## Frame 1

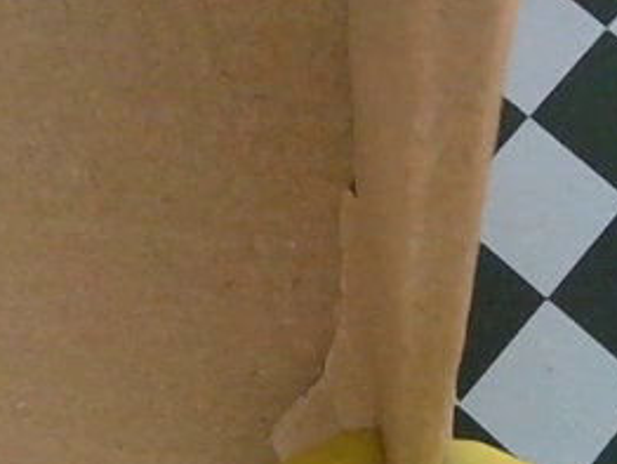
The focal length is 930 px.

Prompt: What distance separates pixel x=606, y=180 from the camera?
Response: approx. 277 mm

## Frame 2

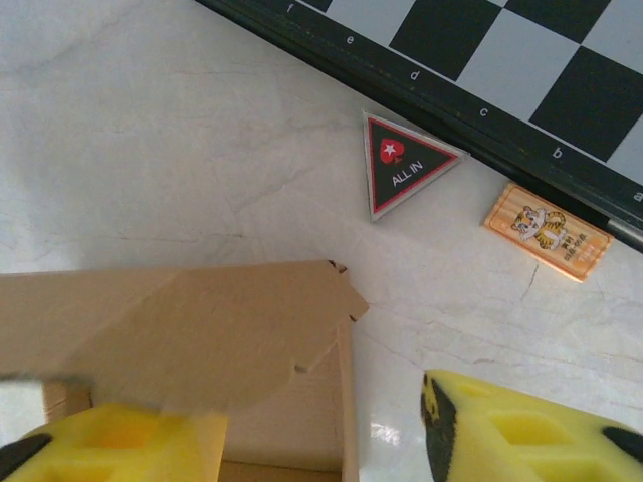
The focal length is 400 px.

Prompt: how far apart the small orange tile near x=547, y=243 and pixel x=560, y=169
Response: approx. 45 mm

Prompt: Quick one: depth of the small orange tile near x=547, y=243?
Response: approx. 212 mm

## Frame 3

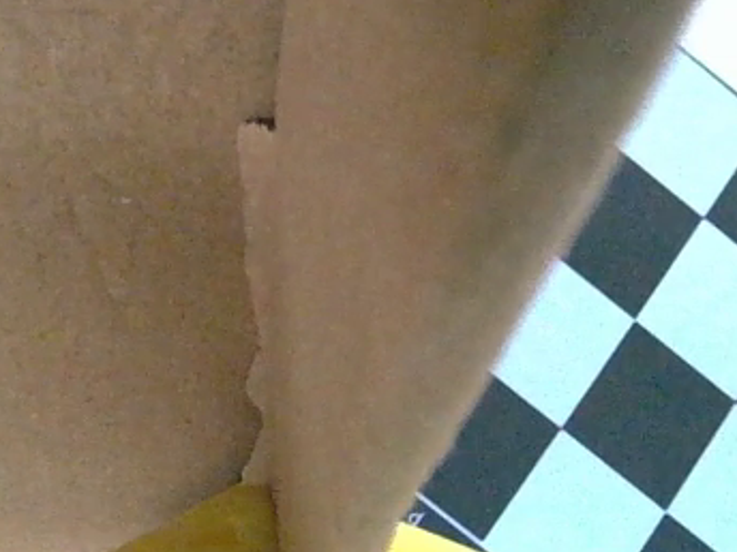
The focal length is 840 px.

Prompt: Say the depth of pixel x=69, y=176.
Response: approx. 101 mm

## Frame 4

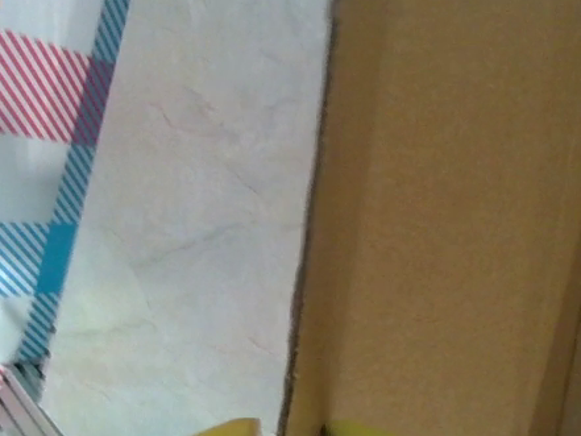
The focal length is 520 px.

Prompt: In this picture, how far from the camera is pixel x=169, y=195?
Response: approx. 401 mm

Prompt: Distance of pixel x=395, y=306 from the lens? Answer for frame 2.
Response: approx. 248 mm

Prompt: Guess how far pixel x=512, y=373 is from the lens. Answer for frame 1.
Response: approx. 270 mm

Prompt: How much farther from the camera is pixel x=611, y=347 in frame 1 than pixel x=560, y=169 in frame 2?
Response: 84 mm

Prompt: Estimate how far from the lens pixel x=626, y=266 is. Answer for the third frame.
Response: approx. 260 mm

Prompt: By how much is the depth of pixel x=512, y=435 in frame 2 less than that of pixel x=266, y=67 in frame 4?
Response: 274 mm

